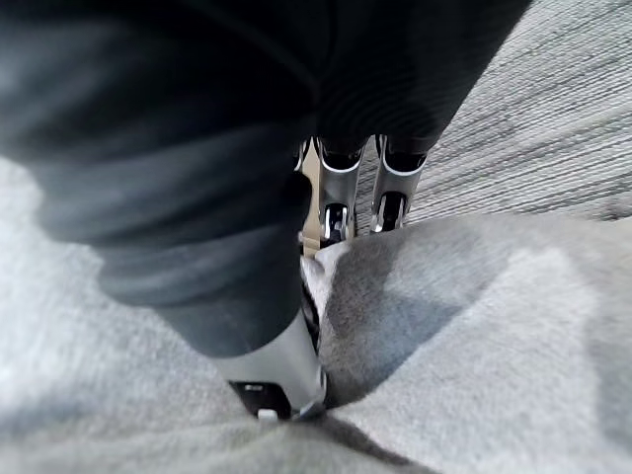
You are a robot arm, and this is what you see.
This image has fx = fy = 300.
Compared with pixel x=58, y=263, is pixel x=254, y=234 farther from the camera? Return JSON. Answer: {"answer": false}
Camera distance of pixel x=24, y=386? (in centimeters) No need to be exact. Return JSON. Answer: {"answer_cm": 7}
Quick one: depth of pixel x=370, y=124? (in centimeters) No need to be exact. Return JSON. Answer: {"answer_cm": 8}
